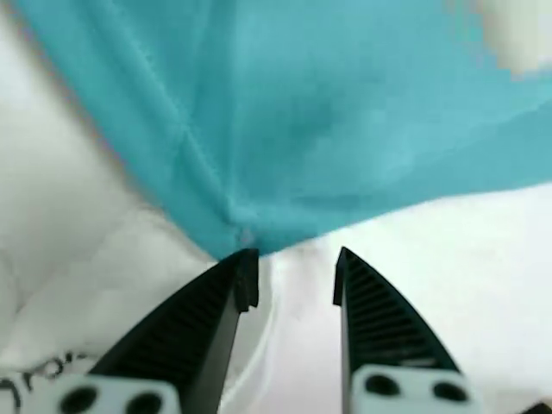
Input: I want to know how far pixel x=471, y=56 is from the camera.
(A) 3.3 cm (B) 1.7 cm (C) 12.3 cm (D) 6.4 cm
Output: C
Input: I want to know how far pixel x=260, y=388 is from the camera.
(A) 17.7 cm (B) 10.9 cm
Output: A
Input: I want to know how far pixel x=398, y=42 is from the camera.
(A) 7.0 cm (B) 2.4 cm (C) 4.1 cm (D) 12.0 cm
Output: D
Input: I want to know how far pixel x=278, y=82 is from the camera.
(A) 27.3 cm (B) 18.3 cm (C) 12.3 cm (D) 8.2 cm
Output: C
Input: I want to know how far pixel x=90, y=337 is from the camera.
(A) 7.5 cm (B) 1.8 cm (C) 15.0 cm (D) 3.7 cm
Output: C
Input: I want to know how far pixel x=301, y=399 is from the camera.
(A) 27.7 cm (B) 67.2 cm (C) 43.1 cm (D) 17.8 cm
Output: D
